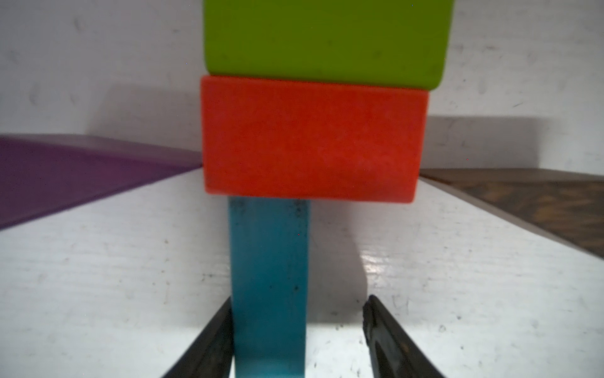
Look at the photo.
Input: State the gripper-frame displacement from the fingertips to the red brick located at (310, 140). [metres] Number only. Use signs: + is right and down and forward.
Output: [0.003, -0.072, -0.007]
Input: Up or down, in the image from the gripper's camera, to point the fingers at the blue bar located at (267, 268)?
Output: up
Input: Gripper needs to go left or right to reach the blue bar located at (267, 268)?
Output: left
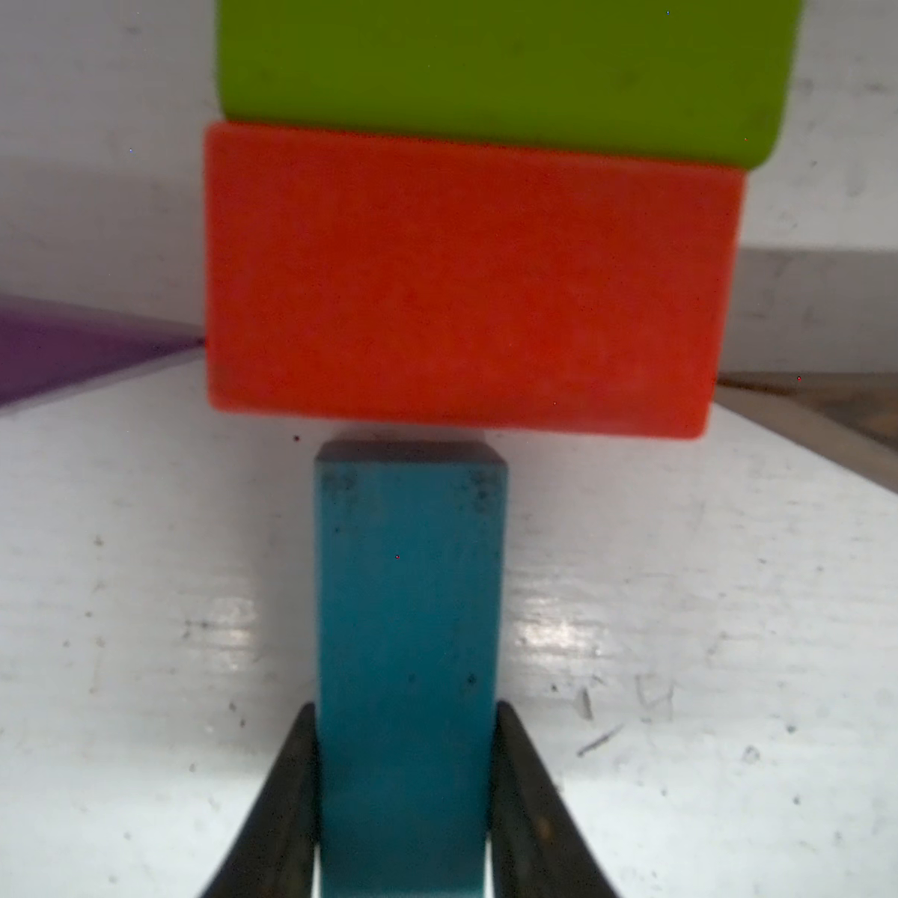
Input: State the gripper-frame displacement from the fingertips to the blue bar located at (408, 590). [metres] Number only. Count right and down and forward as positive.
Output: [0.001, -0.034, -0.003]
Input: Up or down, in the image from the gripper's camera, to point the fingers at the red brick located at (465, 279)?
Output: up
Input: Gripper needs to go left or right to reach the green brick located at (505, 69)?
Output: right
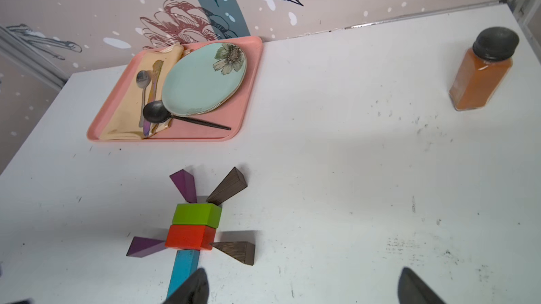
Input: State the gripper-frame displacement from the fingertips to the jar located at (481, 81). [metres] Number only. Count right and down and forward as positive.
Output: [0.232, -0.027, 0.247]
Input: Gripper needs to go left or right to reach the matt pink tray located at (189, 133)?
Output: left
